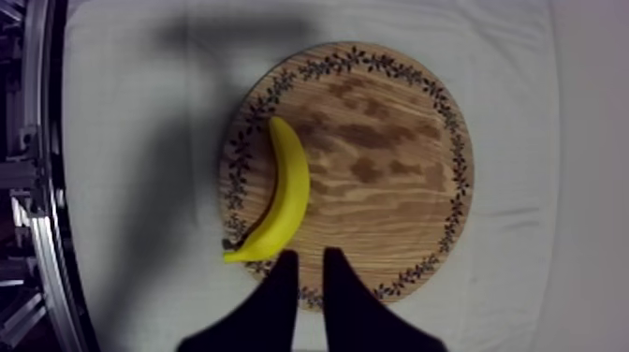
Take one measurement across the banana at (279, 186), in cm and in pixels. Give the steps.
True size ≈ 12.7 cm
Opposite edges: (251, 262), (298, 137)
Size in the image = √((298 − 251)² + (262 − 137)²) = 134 px
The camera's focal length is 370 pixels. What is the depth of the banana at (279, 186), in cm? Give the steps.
Depth = focal length × true size / size in the image = 370 × 12.7 / 134 = 35.1 cm
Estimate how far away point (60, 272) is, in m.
0.307
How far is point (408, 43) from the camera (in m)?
0.389
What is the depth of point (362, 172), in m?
0.391
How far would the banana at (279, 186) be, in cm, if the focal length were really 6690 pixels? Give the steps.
Depth = focal length × true size / size in the image = 6690 × 12.7 / 134 = 634.1 cm
